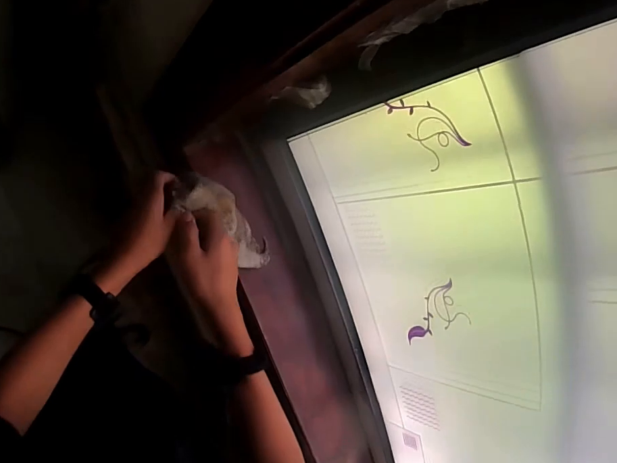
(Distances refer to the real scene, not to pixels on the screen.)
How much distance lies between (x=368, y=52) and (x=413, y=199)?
147 mm

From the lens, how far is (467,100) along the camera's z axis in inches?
12.15

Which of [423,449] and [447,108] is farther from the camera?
[423,449]

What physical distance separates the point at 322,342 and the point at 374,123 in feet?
1.14

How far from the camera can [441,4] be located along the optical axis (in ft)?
0.82

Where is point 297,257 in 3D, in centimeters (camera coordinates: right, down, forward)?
(-1.6, 3.8, 60.6)

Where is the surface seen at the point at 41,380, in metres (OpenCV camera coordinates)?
(-0.253, 0.156, 0.329)

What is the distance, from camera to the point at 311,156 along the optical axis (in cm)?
51.2

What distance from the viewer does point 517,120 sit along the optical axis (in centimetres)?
29.3

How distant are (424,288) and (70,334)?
1.246 ft

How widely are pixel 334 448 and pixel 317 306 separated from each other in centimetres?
26.2

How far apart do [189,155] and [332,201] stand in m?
0.20

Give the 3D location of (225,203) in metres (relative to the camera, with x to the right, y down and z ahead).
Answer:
(-0.104, -0.035, 0.516)

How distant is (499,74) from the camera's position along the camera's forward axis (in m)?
0.28

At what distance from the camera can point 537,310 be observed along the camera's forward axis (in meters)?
0.33

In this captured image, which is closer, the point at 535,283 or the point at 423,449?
the point at 535,283

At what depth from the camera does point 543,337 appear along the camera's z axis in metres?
0.33

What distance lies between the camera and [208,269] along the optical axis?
447 mm

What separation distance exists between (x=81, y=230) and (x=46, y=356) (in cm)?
102.5

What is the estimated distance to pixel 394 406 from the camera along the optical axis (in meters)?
0.58
